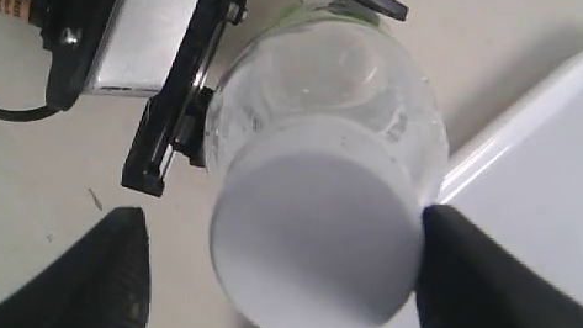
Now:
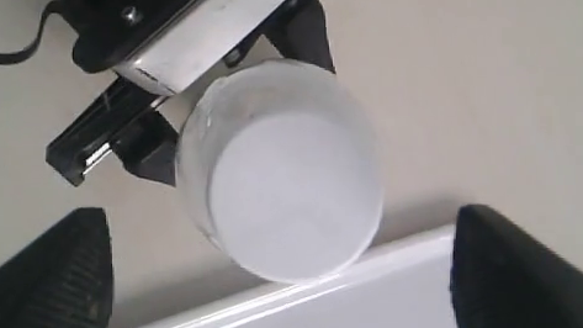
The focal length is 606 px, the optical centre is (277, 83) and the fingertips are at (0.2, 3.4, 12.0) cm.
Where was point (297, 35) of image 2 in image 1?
out of view
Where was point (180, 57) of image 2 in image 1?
[140, 56]
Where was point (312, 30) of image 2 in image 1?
out of view
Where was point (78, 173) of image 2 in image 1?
[156, 183]
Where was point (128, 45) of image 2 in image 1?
[82, 67]
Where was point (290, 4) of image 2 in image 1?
out of view
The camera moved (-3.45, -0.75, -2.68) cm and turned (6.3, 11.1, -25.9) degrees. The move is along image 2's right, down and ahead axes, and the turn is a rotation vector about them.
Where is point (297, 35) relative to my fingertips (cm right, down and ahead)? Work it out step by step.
Match in image 1: out of view, so can't triangulate
Depth ≈ 28.0 cm
Right of the camera = (x - centre x) * depth / focal length = (297 - 277) * 28.0 / 606 = 0.9 cm
Down from the camera = (y - centre y) * depth / focal length = (35 - 83) * 28.0 / 606 = -2.2 cm
From the fingertips = (right, down, depth) - fingertips = (0.9, -2.2, 28.0) - (0.2, 3.4, 12.0) = (0.7, -5.6, 16.0) cm
Between the fingers? no
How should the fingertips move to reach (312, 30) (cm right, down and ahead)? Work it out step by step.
Match in image 1: out of view, so can't triangulate
Depth ≈ 28.2 cm
Right of the camera = (x - centre x) * depth / focal length = (312 - 277) * 28.2 / 606 = 1.6 cm
Down from the camera = (y - centre y) * depth / focal length = (30 - 83) * 28.2 / 606 = -2.5 cm
From the fingertips = (right, down, depth) - fingertips = (1.6, -2.5, 28.2) - (0.2, 3.4, 12.0) = (1.4, -5.9, 16.2) cm
Between the fingers? no
